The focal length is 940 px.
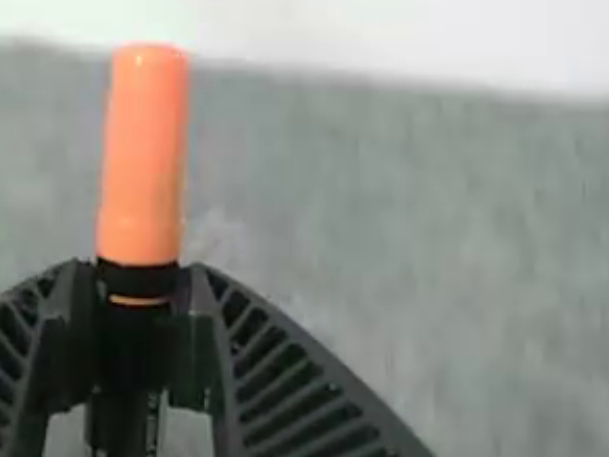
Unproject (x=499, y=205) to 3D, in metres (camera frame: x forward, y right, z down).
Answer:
(0.419, 0.084, -0.011)

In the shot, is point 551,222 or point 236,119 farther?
point 236,119

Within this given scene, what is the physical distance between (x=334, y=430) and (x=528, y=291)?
0.299m

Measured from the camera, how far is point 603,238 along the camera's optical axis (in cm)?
40.3

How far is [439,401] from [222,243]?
0.116 m

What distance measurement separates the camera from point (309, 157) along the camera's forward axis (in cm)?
44.9

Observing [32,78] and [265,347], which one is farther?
[32,78]

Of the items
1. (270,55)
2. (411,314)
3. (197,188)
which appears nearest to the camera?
(411,314)

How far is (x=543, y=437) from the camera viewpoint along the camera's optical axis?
341 mm

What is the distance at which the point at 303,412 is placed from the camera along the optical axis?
0.105 m

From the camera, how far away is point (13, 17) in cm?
52.4

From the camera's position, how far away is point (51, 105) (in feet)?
1.614

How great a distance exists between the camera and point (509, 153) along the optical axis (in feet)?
1.456

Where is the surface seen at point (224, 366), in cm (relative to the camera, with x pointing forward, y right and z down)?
(11.0, -0.9, 1.6)

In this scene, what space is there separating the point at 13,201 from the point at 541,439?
0.253m

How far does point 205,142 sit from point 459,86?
132 millimetres

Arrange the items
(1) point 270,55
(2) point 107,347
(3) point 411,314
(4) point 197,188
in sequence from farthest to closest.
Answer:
(1) point 270,55 → (4) point 197,188 → (3) point 411,314 → (2) point 107,347

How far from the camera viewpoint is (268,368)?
11.0 cm

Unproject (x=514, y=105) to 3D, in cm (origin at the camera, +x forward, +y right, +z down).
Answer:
(46.7, 10.1, -6.0)

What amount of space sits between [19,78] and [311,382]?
44.8cm

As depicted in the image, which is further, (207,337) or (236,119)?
(236,119)

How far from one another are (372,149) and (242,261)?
0.091 m

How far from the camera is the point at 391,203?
424 mm
